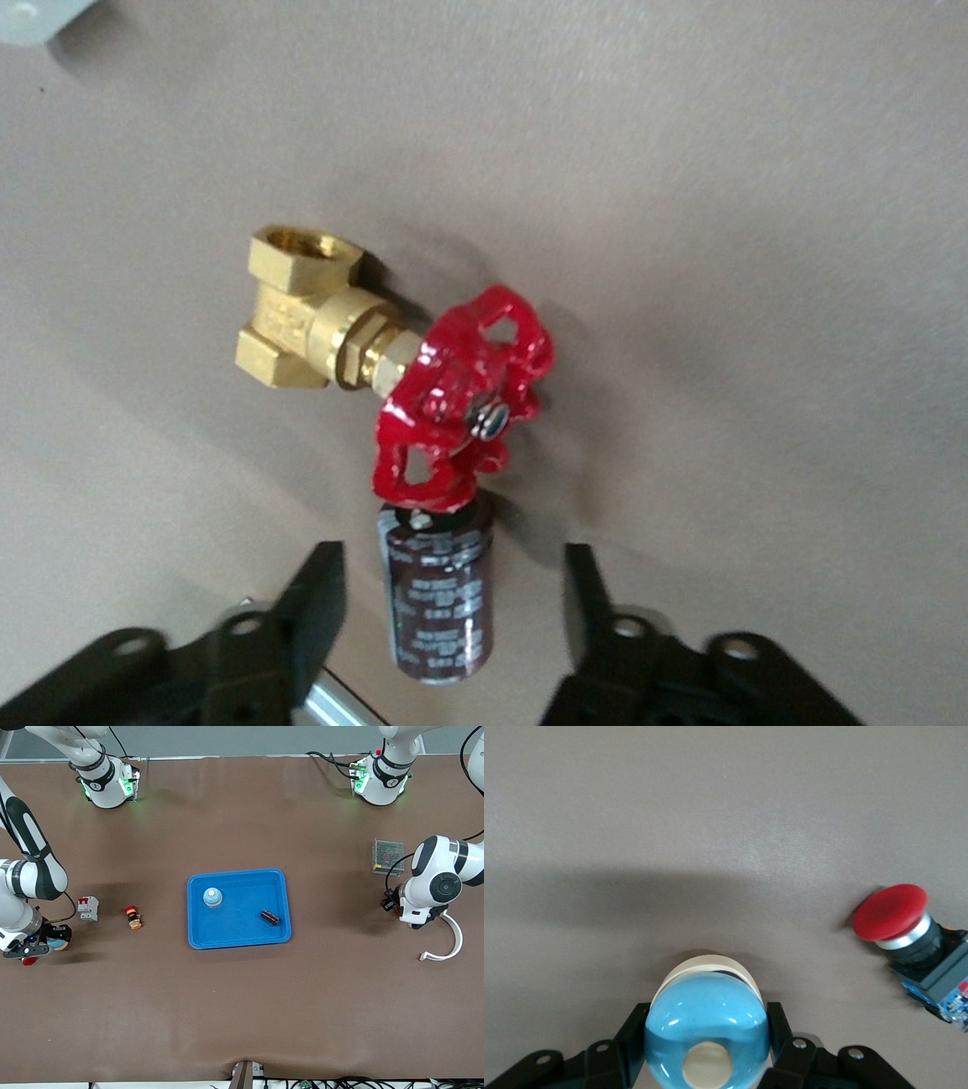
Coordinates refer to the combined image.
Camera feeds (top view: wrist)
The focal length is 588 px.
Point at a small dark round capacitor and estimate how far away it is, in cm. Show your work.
Location: (440, 607)
Endpoints: (388, 597), (490, 589)
Size in pixels = √((490 − 388)² + (597 − 589)²) = 102 px
Actual size ≈ 2.6 cm
Distance from the camera = focal length × actual size / size in pixels = 588 × 2.6 / 102 = 15.0 cm
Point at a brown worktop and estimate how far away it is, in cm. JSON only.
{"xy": [756, 227], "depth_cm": 12.3}
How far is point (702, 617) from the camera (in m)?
0.159
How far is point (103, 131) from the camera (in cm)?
15.7
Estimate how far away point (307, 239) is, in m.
0.145
